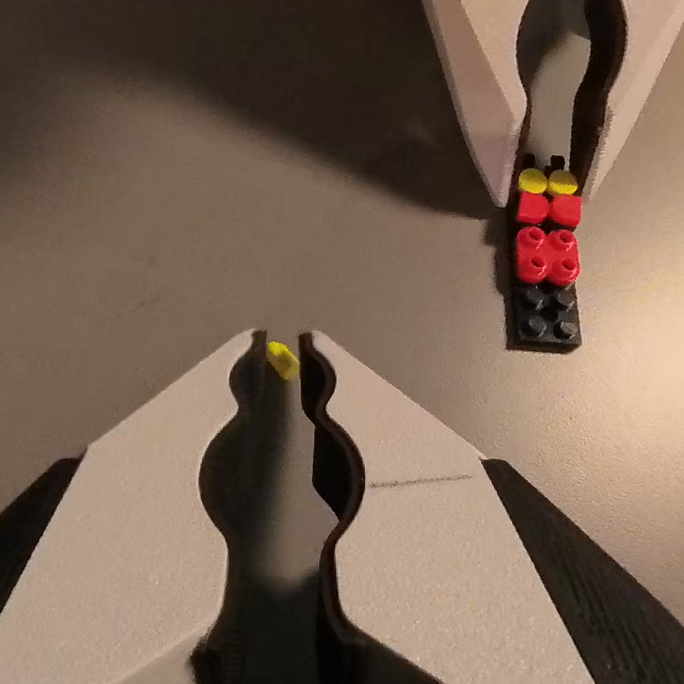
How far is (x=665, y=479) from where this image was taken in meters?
0.163

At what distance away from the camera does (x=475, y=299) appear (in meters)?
0.177

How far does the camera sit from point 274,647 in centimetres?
13.4

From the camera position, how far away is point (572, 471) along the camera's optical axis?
16.1 cm

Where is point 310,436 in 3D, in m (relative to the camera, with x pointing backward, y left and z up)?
(-0.155, 0.009, -0.024)

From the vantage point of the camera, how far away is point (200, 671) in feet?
0.217

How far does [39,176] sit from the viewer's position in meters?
0.173

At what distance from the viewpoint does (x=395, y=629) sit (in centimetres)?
6.9

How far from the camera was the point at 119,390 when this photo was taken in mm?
152

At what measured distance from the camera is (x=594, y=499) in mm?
158
